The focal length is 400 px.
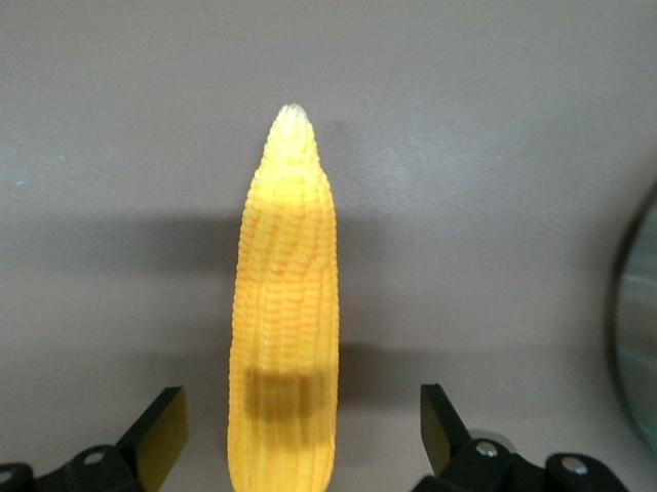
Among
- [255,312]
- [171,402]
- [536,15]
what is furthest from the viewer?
[536,15]

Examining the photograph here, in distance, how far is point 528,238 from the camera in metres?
0.195

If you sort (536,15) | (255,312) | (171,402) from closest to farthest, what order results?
(171,402) < (255,312) < (536,15)

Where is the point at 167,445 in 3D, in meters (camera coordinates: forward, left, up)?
(0.131, 0.054, -0.066)

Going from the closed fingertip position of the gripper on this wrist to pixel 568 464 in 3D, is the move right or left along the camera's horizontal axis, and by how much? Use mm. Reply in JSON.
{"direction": "right", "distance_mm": 68}

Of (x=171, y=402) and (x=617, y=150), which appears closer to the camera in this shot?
(x=171, y=402)

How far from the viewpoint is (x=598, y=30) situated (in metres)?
0.185

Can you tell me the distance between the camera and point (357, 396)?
204 millimetres

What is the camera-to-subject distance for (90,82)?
7.33 inches

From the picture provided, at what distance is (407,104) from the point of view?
0.188 metres

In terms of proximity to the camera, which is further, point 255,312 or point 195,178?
point 195,178

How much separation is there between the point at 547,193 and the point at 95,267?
0.225 metres

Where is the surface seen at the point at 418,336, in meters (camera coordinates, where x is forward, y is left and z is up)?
(0.201, -0.044, -0.045)

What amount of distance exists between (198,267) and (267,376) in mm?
70

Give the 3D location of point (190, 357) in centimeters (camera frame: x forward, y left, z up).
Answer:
(20.1, 7.1, -5.6)

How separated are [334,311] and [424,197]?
7.3cm

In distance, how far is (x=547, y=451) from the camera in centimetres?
20.8

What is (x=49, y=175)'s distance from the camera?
191 millimetres

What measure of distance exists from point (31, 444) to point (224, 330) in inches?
4.70

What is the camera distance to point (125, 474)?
94 mm

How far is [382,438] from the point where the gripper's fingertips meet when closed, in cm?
6.9

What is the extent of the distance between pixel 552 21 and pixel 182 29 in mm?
174

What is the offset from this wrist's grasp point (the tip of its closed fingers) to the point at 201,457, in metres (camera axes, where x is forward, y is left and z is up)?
(0.043, 0.057, -0.051)

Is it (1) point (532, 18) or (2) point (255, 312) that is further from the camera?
(1) point (532, 18)

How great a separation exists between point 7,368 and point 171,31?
18.7 centimetres

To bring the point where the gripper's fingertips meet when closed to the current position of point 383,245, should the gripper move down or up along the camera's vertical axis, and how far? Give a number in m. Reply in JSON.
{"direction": "up", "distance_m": 0.061}

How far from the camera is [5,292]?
0.197 m
